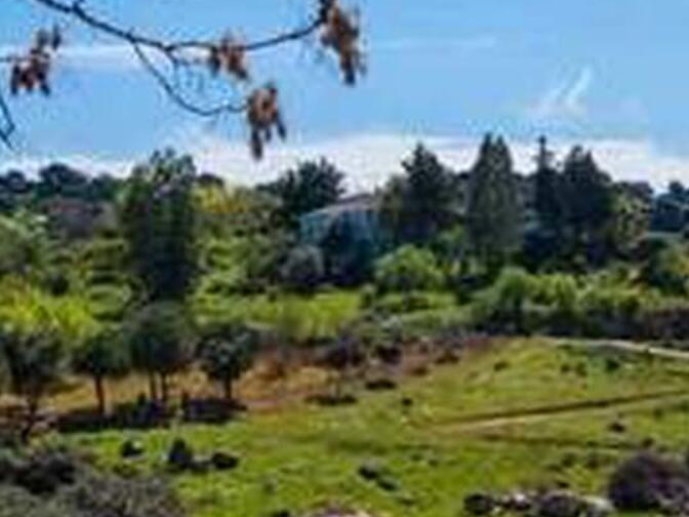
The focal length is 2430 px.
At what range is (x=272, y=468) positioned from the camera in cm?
7002

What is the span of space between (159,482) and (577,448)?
2124 centimetres

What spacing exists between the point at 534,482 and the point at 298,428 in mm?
11162

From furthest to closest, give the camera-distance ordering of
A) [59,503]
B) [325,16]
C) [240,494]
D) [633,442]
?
1. [633,442]
2. [240,494]
3. [59,503]
4. [325,16]

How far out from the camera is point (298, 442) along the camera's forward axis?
75022 mm

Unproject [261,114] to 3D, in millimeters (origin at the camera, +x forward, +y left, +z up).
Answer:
(8955, 304, 531)

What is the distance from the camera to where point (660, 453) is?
72.4 meters

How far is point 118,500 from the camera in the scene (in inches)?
2121

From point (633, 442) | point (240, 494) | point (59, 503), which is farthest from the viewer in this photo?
point (633, 442)

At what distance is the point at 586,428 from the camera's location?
79.8 meters

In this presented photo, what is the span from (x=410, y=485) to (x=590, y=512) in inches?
234

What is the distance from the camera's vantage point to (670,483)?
226ft

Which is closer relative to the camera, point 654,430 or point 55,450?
point 55,450

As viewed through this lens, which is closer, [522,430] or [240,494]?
[240,494]

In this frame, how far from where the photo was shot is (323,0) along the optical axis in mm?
8693

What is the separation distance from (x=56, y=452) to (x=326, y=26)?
51950mm

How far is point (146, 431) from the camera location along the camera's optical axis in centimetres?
7849

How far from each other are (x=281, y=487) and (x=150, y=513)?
41.9 feet

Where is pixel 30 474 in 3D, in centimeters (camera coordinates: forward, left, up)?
(5817, 754, -518)

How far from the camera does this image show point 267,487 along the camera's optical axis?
66.7m

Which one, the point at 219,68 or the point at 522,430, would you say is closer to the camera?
the point at 219,68

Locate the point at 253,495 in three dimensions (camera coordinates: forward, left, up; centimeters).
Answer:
(6545, 245, -640)

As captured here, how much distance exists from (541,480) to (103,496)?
2066 centimetres
